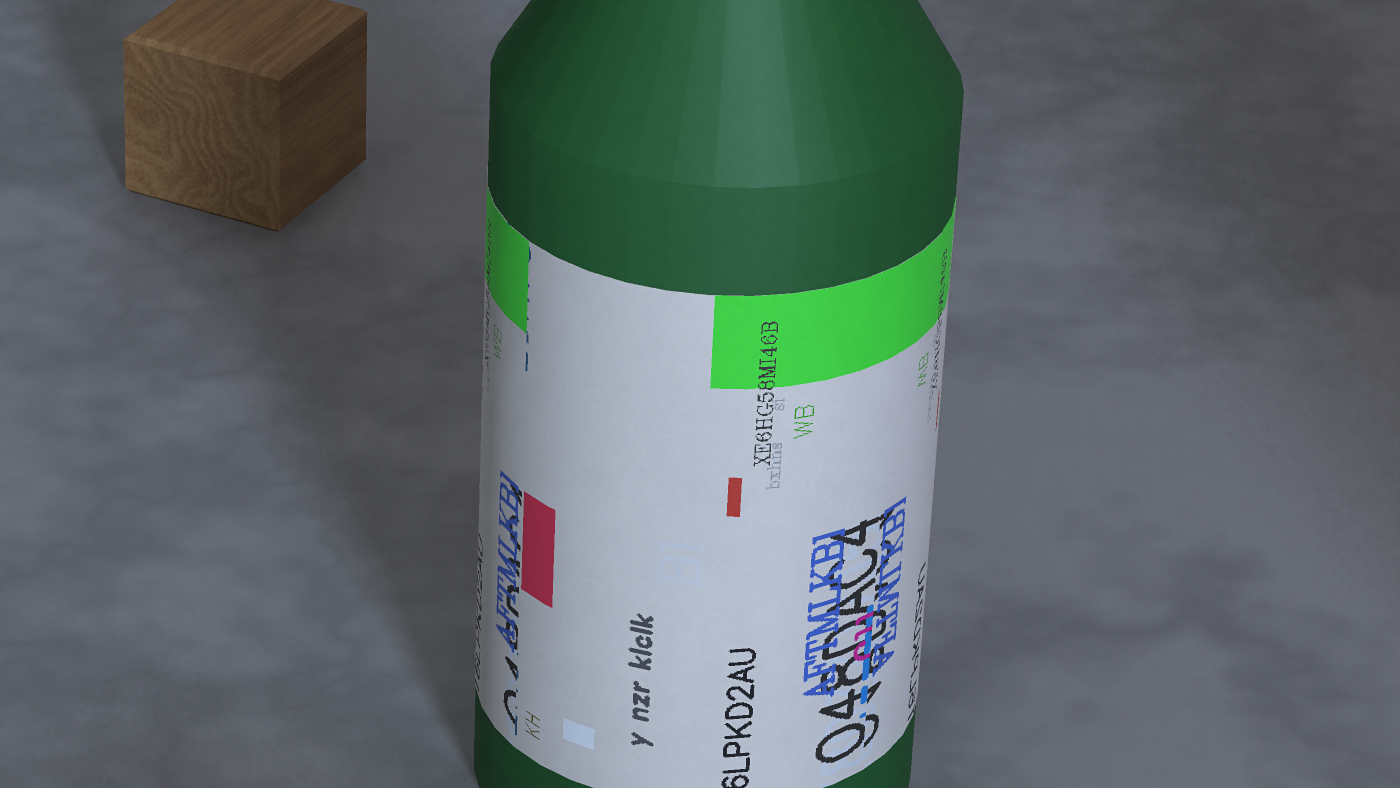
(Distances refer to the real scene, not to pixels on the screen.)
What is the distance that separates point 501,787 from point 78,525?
0.105 metres

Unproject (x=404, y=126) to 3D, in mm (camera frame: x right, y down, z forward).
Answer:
(-55, -50, 913)

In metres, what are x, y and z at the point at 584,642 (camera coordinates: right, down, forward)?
(-0.016, 0.035, 0.693)

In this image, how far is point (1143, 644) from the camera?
770 millimetres

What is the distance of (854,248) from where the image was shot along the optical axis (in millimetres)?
662

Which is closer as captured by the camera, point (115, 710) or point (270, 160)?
point (115, 710)

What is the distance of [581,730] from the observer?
2.297 ft

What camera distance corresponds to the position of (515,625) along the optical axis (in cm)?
70.2

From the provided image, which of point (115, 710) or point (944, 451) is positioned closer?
point (115, 710)

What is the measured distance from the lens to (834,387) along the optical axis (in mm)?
671

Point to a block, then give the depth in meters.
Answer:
(245, 105), 0.864 meters

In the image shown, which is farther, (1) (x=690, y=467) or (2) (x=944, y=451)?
(2) (x=944, y=451)

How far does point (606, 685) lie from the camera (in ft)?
2.277

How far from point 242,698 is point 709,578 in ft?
0.321

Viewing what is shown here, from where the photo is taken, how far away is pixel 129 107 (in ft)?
2.873

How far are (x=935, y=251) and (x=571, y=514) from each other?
0.062m

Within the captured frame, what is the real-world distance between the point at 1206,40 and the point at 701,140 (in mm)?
325

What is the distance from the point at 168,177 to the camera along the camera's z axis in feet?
2.884
